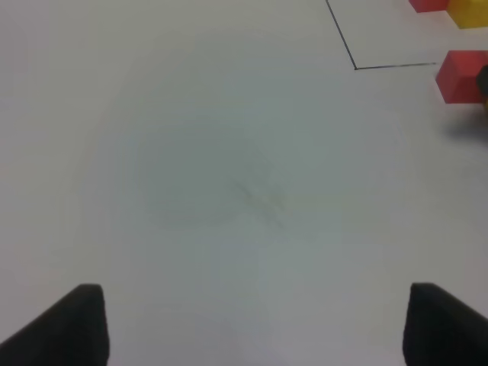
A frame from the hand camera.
**How much should the claw move across and up or down to aim at the unframed red cube at (461, 66) (meters)? Format: JSON Use signs: + is right and down.**
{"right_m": 0.212, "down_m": -0.002}

**Ignoring left-right and up-down, how far ahead of the fingers along the gripper's pointing direction is the unframed red cube at (461, 66) (meters)? Format: JSON**
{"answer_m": 0.373}

